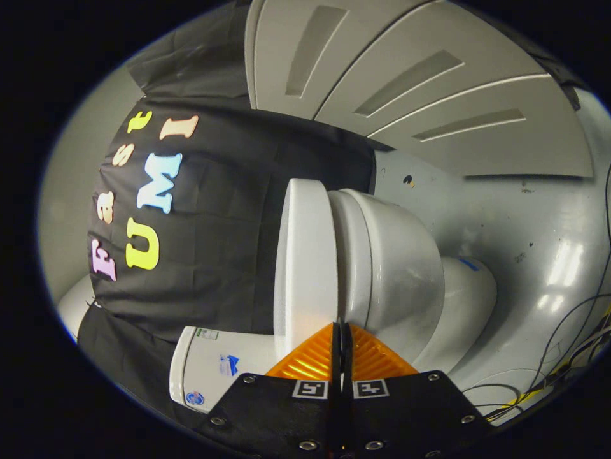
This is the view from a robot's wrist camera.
Q1. Find the distance between the black cloth wall at pixel (218, 255) and the camera. I need it in centimetres.
A1. 99.9 centimetres

Q2. Find the distance between the tank at pixel (212, 366) and the camera. I need it in centimetres.
A2. 31.8 centimetres

Q3. Find the distance between the spot at pixel (265, 92) and the camera. I need it in centimetres.
A3. 23.8 centimetres

Q4. Find the distance between the spot at pixel (186, 303) and the camera. I need it in centimetres.
A4. 100.1 centimetres

